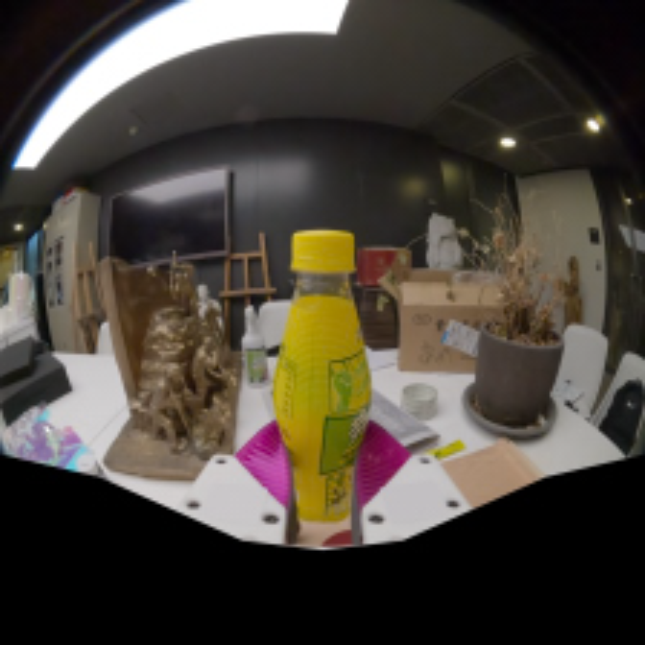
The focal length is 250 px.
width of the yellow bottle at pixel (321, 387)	4.1 cm
